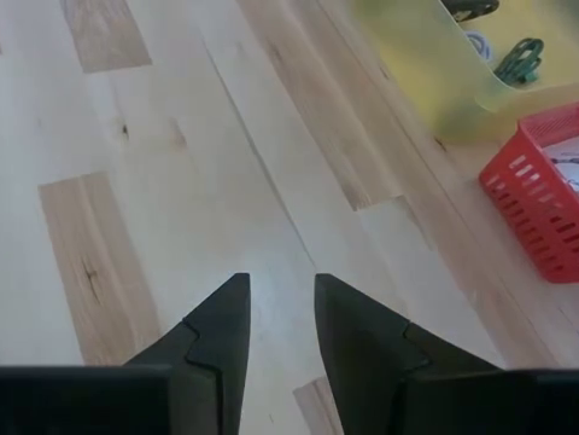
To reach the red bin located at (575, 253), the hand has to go right.
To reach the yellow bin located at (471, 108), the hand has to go right.
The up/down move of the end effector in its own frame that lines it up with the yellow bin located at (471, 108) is 3.4 centimeters up.
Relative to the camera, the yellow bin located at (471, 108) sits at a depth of 26.7 centimeters.
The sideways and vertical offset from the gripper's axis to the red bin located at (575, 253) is 19.4 centimeters right and 4.8 centimeters down.
